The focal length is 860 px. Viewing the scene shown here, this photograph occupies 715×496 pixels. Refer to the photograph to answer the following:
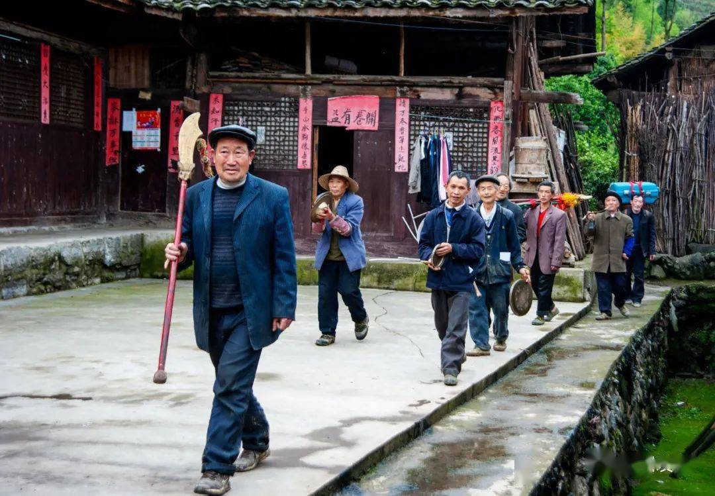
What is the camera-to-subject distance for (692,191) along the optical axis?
51.0 feet

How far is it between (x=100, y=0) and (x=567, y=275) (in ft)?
25.0

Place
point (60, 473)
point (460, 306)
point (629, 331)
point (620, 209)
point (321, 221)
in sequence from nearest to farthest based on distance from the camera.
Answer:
point (60, 473) < point (460, 306) < point (321, 221) < point (629, 331) < point (620, 209)

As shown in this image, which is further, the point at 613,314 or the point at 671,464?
the point at 613,314

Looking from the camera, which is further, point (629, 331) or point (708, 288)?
point (708, 288)

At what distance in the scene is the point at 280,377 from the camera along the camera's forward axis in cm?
664

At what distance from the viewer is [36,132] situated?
1290 cm

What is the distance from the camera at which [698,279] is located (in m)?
15.3

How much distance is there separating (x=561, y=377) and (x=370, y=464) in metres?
3.37

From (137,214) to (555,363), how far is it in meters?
8.76

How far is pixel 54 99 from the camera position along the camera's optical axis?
1328cm

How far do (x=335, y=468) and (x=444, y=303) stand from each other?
2782 millimetres

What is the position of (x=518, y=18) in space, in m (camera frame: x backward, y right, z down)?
(-13.46, 2.51, -3.58)

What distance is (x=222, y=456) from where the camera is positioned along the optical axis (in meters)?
4.00

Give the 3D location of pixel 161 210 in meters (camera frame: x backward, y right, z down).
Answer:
(-14.72, -3.33, -0.64)

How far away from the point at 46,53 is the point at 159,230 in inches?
126

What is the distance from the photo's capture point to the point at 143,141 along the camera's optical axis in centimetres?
1463

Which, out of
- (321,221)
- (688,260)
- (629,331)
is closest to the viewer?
(321,221)

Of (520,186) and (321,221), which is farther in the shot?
(520,186)

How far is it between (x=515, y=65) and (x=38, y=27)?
7248 millimetres

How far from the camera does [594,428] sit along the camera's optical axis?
6594 millimetres

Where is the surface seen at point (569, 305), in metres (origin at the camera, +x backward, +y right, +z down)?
(-11.99, 2.94, 0.80)

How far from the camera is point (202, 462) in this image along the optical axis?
4.03m
